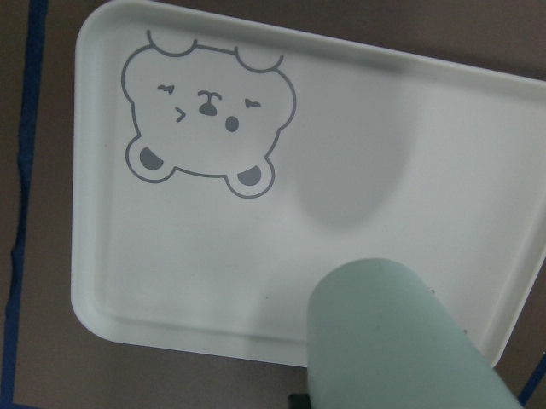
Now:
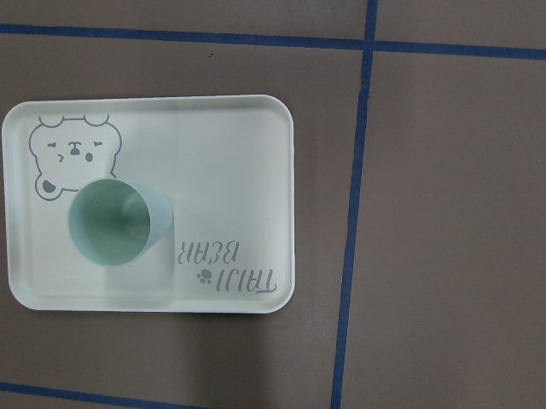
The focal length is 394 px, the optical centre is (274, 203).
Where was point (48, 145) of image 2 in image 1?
[159, 87]
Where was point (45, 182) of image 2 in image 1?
[145, 151]
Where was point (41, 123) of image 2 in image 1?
[150, 44]
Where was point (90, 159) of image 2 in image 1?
[233, 128]
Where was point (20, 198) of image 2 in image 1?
[95, 169]
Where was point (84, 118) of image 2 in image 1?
[235, 51]
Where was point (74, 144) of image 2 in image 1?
[209, 96]
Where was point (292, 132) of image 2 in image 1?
out of view
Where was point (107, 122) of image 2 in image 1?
[276, 68]
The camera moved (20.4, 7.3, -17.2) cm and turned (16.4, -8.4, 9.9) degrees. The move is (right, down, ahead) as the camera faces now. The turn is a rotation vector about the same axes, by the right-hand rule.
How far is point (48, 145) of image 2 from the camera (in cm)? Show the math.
Match in image 1: (159, 87)
Lens distortion: small
Corrected for the turn = (159, 87) rotated by (-16.4, 8.4, -9.9) degrees = (215, 219)
Shift in x = 215 − 48 = 167 px
Pixels from centre = 215 − 274 = -59 px
Depth = (focal length × move right − pixels from centre × move ahead) / shift = (394 × 20.4 − (-59) × (-17.2)) / 167 = (8037.6 − 1014.8) / 167 = 7022.8 / 167 = 42.1 cm
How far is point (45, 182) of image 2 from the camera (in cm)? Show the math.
Match in image 1: (145, 151)
Lens distortion: small
Corrected for the turn = (145, 151) rotated by (-16.4, 8.4, -9.9) degrees = (208, 282)
Shift in x = 208 − 45 = 163 px
Pixels from centre = 208 − 274 = -66 px
Depth = (focal length × move right − pixels from centre × move ahead) / shift = (394 × 20.4 − (-66) × (-17.2)) / 163 = (8037.6 − 1135.2) / 163 = 6902.4 / 163 = 42.3 cm
